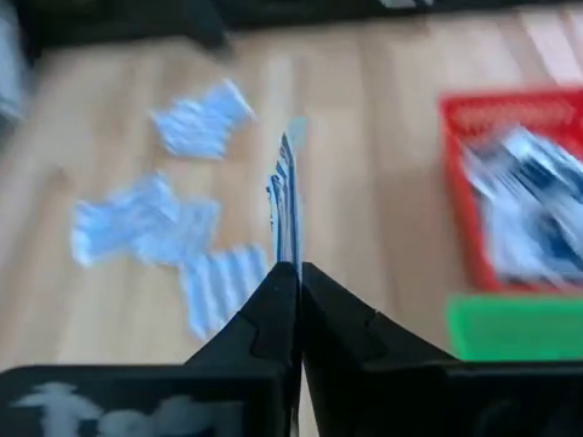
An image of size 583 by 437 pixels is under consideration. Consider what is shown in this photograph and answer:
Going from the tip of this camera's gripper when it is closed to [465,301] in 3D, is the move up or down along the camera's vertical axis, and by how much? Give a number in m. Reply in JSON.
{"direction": "down", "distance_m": 0.025}

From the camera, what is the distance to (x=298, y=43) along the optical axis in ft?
1.425

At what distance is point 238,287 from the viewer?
0.932ft

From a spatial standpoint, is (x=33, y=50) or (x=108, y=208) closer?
(x=108, y=208)

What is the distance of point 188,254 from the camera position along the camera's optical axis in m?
0.300

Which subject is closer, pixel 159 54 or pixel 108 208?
pixel 108 208

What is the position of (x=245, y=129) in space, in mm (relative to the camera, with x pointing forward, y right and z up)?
(369, -43, 83)

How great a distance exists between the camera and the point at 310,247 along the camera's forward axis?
0.299 m

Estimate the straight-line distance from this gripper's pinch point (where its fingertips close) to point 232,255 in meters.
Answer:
0.195

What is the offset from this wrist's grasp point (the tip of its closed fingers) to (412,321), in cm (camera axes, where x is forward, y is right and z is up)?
(15.5, 7.5, -4.9)

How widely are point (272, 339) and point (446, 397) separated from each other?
0.032 meters

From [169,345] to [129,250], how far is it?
0.284 feet

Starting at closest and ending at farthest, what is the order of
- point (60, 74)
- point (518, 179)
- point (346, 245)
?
point (518, 179) < point (346, 245) < point (60, 74)

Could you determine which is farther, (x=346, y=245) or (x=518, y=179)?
(x=346, y=245)

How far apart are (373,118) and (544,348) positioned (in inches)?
8.65

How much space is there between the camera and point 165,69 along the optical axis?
0.430 meters

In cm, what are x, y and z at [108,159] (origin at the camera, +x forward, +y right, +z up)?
(36.3, -17.3, 5.6)

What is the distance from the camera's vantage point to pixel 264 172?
0.339 metres

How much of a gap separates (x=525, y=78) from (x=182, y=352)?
379 millimetres

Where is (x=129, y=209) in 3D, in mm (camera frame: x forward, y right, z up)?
(328, -138, 8)

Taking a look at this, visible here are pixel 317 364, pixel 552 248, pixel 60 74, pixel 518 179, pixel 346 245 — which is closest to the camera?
pixel 317 364

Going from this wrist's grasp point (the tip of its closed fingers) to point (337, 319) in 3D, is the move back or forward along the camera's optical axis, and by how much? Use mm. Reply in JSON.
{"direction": "back", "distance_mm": 37}

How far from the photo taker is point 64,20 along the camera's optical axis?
0.460m

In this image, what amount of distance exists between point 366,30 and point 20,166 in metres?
0.384

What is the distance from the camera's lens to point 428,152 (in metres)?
0.337

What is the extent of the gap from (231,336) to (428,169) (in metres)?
0.295

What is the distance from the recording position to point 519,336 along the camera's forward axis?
234mm
